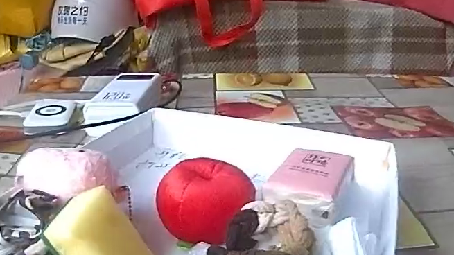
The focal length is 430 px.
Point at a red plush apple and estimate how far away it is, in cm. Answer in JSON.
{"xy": [204, 192], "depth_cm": 27.5}
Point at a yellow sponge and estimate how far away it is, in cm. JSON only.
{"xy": [102, 242], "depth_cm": 22.1}
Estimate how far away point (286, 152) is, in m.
0.39
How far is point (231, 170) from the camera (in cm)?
29.8
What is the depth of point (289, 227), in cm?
23.3
